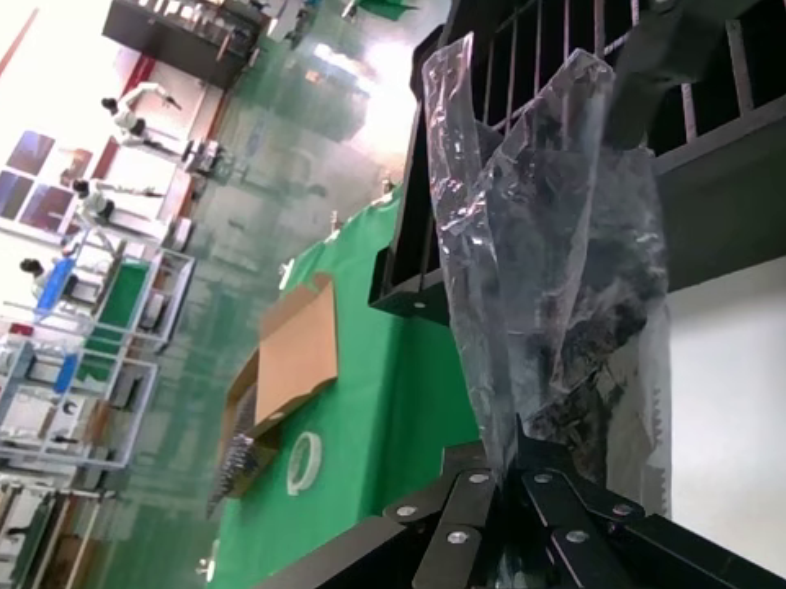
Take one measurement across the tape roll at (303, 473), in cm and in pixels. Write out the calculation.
Physical size ≈ 9.0 cm
Opposite edges: (304, 432), (304, 490)
Size in pixels = 490 - 432 = 58 px
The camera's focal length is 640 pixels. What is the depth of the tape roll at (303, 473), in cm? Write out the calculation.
Distance from the camera = focal length * physical size / size in pixels = 640 * 9.0 / 58 = 99.3 cm
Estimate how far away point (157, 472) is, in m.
4.800
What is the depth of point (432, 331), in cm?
99.9
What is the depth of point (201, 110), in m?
7.898
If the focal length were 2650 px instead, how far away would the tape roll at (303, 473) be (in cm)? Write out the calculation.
Distance from the camera = focal length * physical size / size in pixels = 2650 * 9.0 / 58 = 411.2 cm
